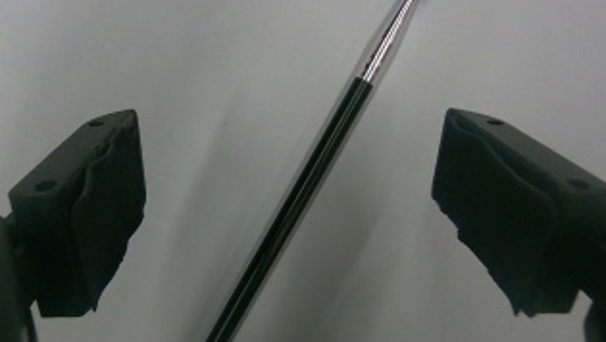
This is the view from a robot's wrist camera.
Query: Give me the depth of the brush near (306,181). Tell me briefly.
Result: That's 13.1 centimetres.
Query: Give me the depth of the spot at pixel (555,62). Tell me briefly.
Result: That's 13.8 centimetres.
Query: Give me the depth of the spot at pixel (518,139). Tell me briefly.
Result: That's 9.0 centimetres.
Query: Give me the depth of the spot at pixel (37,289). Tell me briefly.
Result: That's 7.0 centimetres.
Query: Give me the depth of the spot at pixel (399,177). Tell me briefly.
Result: That's 13.6 centimetres.
